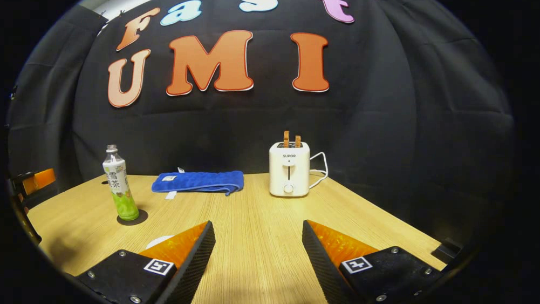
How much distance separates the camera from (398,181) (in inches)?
27.49

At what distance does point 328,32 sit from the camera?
750mm

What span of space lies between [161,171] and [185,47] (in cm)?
76.5

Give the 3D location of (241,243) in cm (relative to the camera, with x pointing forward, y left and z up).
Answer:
(33.5, 5.9, -23.0)

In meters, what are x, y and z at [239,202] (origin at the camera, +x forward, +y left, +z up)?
(0.571, 0.103, -0.198)

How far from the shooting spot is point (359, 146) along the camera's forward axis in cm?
90.2

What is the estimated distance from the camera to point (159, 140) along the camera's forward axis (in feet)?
2.50

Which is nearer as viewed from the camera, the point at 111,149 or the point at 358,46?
the point at 111,149

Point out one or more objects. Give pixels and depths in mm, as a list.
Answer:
- dark round coaster (142, 217): 375 mm

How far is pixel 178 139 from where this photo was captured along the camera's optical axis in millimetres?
784

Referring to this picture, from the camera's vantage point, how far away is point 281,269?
0.25 meters

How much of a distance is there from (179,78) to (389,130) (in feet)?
3.58

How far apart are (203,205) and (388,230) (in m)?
0.56

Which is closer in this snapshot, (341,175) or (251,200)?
(251,200)

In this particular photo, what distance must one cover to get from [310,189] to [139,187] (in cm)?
75.3

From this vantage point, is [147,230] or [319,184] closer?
[147,230]

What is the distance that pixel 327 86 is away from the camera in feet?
2.76

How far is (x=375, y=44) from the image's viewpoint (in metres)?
0.69
